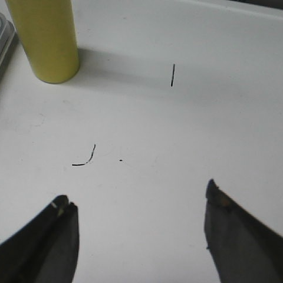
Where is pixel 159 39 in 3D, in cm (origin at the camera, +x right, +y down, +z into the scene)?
(2.7, -15.0, 42.8)

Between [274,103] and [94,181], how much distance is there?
0.866 ft

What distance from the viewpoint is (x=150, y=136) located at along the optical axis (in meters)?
0.362

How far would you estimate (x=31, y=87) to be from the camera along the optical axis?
14.59 inches

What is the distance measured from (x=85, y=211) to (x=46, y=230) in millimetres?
239

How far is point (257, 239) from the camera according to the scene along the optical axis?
0.258 ft

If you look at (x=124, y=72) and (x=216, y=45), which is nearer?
(x=124, y=72)

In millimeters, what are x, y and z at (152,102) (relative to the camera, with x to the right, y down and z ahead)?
(15, -51, 383)

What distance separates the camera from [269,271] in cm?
6.5

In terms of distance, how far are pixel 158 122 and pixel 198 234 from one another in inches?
5.55

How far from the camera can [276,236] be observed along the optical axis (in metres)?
0.081

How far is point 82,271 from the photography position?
0.293 meters

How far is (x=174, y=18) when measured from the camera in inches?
17.62

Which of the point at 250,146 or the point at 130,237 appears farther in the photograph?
the point at 250,146

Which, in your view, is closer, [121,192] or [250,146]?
[121,192]

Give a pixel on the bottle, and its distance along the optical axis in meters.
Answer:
(46, 38), 0.303 meters

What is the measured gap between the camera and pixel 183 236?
0.317 metres

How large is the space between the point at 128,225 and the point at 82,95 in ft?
0.567
